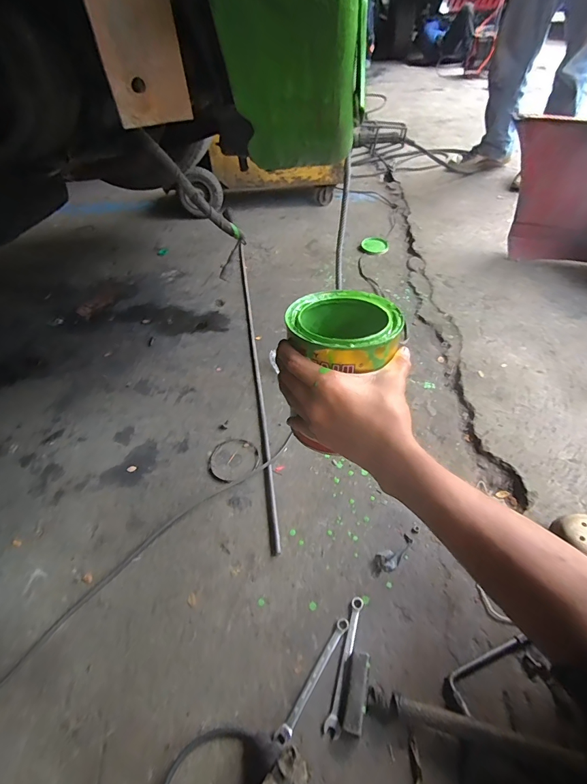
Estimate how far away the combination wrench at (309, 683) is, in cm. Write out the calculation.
Edges: (347, 619), (278, 744)
Real span across the line of sight ≈ 18.6 cm
Apparent span = √((347 − 278)² + (744 − 619)²) = 143 px
Focal length ≈ 380 px
Depth = focal length × real span ÷ apparent span = 380 × 18.6 ÷ 143 = 49.4 cm
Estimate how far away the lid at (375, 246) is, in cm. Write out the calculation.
Edges: (359, 246), (388, 246)
Real span across the line of sight ≈ 10.6 cm
Apparent span = 388 − 359 = 29 px
Depth = focal length × real span ÷ apparent span = 380 × 10.6 ÷ 29 = 138.9 cm
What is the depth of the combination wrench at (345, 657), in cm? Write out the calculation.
Edges: (360, 597), (329, 736)
Real span across the line of sight ≈ 19.1 cm
Apparent span = √((360 − 329)² + (736 − 597)²) = 142 px
Depth = focal length × real span ÷ apparent span = 380 × 19.1 ÷ 142 = 51.1 cm
